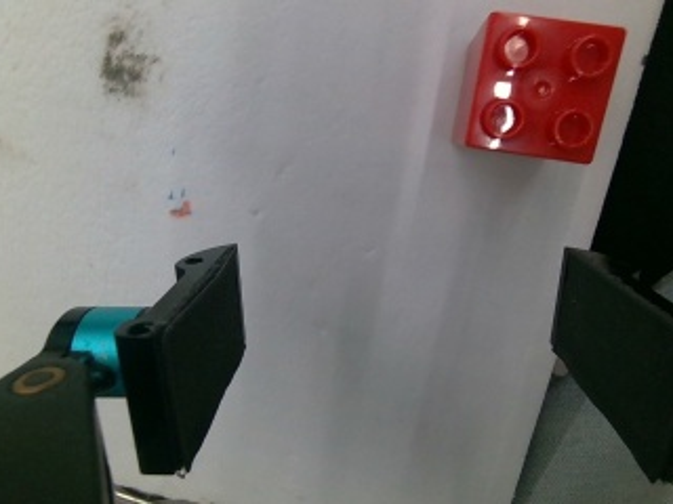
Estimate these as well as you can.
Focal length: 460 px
viewer distance to pixel (348, 259) (m): 0.167
distance from camera to the red brick at (539, 87) (m): 0.105
pixel (362, 74) camera depth (m): 0.151
sensor-to-pixel (249, 51) distance (m): 0.157
distance from the red brick at (539, 87) to pixel (144, 61) (m): 0.133
further back: pixel (430, 232) or pixel (34, 169): pixel (34, 169)
distance between pixel (430, 232) and pixel (249, 51) (m): 0.088
sensor-to-pixel (350, 290) distance (m): 0.170
